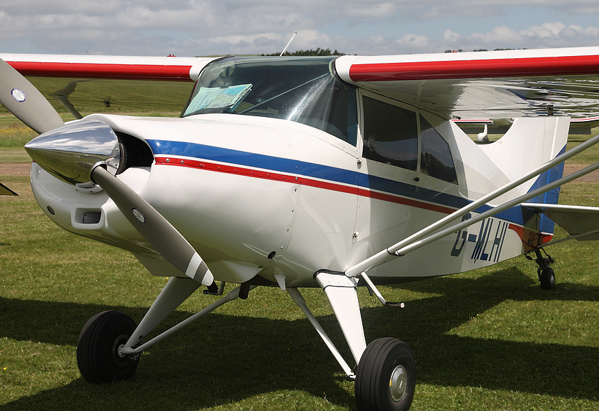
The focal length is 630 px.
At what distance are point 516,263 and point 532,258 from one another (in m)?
0.46

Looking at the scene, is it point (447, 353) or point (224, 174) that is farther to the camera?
point (447, 353)

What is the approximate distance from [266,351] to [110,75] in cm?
306

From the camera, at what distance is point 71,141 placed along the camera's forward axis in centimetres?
343

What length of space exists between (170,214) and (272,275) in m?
1.16

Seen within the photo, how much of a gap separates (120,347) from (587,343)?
4.43 m

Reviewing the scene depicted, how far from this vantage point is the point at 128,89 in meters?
6.84

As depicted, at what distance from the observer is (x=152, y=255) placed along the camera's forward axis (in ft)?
14.1

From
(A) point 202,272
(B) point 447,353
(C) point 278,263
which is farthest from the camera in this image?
(B) point 447,353

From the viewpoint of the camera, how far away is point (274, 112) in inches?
181

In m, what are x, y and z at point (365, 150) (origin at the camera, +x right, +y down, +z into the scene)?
(0.52, -0.44, 4.97)

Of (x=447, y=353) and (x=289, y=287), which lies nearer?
(x=289, y=287)

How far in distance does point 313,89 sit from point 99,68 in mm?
2483

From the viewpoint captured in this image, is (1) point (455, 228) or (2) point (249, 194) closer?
(2) point (249, 194)

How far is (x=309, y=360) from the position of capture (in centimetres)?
591

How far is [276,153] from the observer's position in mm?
4164

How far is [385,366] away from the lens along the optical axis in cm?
438

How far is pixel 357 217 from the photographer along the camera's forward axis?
4943 millimetres

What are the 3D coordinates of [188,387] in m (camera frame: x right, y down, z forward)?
(-0.90, 1.49, 5.22)

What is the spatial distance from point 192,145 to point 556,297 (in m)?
6.10

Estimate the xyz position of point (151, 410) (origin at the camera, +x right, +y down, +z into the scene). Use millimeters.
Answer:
(-1084, 1511, 4727)

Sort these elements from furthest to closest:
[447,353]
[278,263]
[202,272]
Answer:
1. [447,353]
2. [278,263]
3. [202,272]

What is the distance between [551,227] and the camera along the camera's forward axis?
27.7ft
